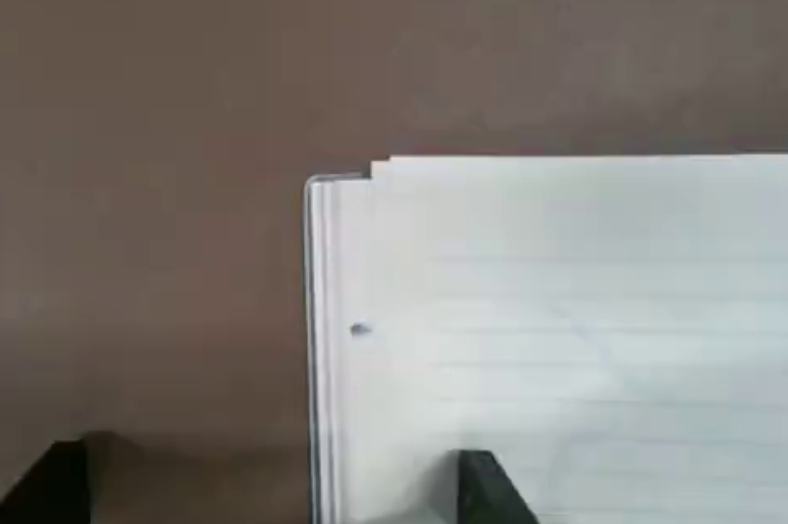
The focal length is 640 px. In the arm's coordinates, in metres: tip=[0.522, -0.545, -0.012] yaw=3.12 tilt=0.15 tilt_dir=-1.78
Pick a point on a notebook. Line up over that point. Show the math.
Notebook: at (571, 340)
Spot straight below the gripper: (276, 455)
Offset right in the picture ≈ 0.066 m
Offset up in the picture ≈ 0.029 m
Picture right, in the arm's axes = (cos(yaw), sin(yaw)) = (cos(3.12), sin(3.12)) = (-1.000, 0.022)
Picture up, in the arm's axes = (-sin(yaw), cos(yaw)) = (-0.022, -1.000)
Move = offset right × picture right + offset up × picture up = 0.066 × (-1.000, 0.022) + 0.029 × (-0.022, -1.000) = (-0.067, -0.028) m
Target = tip + move = (0.522, -0.545) + (-0.067, -0.028) = (0.455, -0.573) m
Distance to move = √((-0.067)² + (-0.028)²) = 0.073 m
Lined up to begin with (within 0.02 m)? 0.073 ≥ 0.02, so no
